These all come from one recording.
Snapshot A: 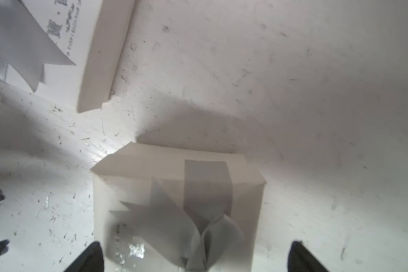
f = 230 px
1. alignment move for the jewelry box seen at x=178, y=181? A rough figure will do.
Left 0 in; up 1 in.
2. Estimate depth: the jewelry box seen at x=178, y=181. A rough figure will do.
4 in.
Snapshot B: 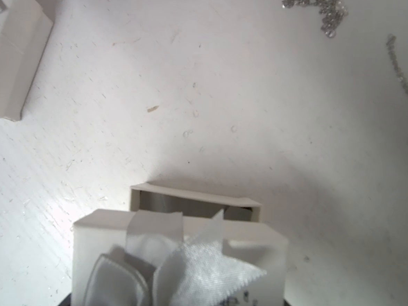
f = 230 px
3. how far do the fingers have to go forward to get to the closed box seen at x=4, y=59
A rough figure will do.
4 in.
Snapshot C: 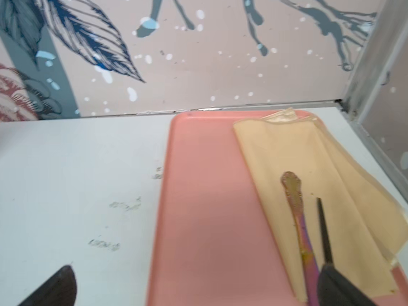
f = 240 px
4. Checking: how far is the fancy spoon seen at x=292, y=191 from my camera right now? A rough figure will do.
13 in.
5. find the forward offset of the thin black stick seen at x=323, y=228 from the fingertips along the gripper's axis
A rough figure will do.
6 in.
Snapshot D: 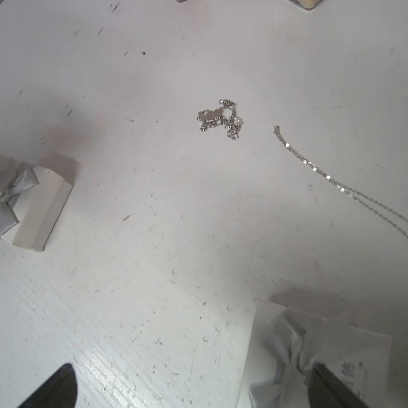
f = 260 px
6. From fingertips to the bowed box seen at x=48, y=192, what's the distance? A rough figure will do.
9 in.
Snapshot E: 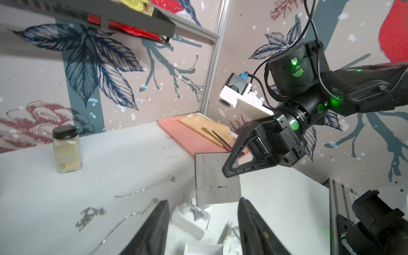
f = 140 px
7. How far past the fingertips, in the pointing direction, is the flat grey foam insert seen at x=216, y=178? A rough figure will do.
4 in.
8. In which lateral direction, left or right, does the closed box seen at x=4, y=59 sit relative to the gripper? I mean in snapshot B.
Left.
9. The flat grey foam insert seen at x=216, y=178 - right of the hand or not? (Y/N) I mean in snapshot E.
Y.
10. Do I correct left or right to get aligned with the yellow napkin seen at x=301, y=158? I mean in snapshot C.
Right.
